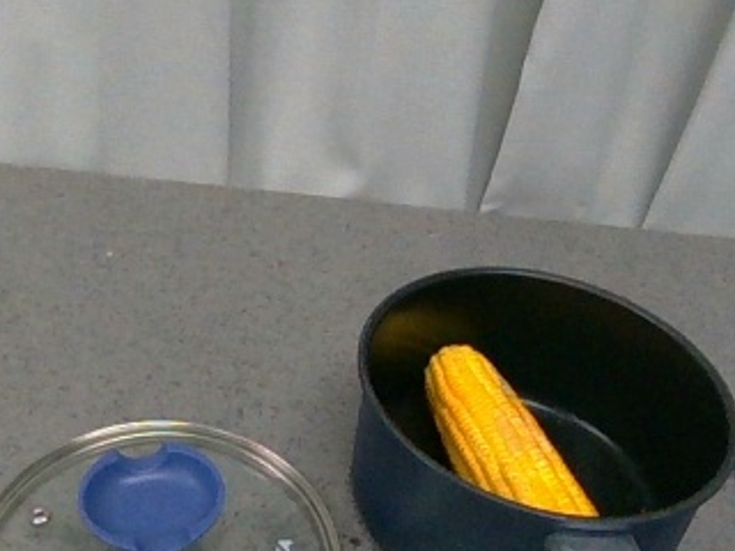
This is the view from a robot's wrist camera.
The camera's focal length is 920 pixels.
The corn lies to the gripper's right.
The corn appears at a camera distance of 41.0 cm.
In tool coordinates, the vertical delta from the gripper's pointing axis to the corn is 20.6 cm down.
